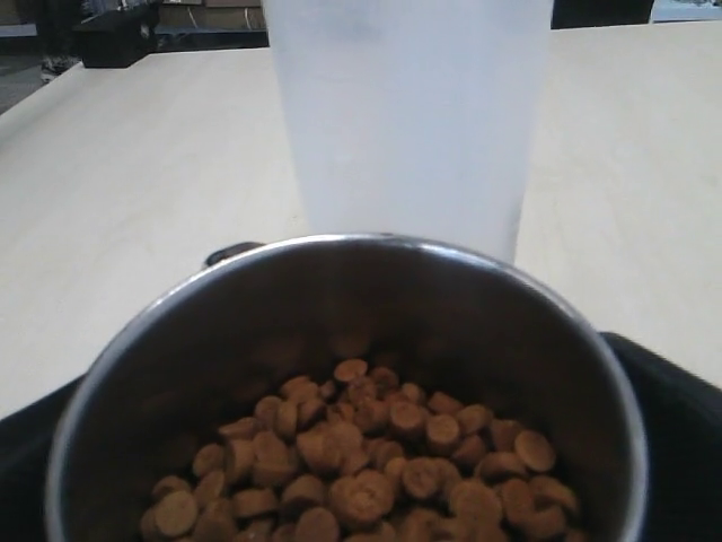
<question>Where along the depth axis is the container at (406, 124), counting from the camera? Report lengths in inches. Just the number.</question>
<answer>5.4</answer>
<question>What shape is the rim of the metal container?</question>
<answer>Round</answer>
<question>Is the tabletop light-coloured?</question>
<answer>Yes, it's pale cream</answer>
<question>Is the point at (182, 103) more in the foreground than the point at (135, 434)? Yes or no?</question>
<answer>no</answer>
<question>How much is the distance from the container at (406, 124) to the point at (182, 103)? Report lengths in inches. Just the number.</question>
<answer>13.0</answer>
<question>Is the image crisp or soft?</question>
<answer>Soft and slightly blurry</answer>
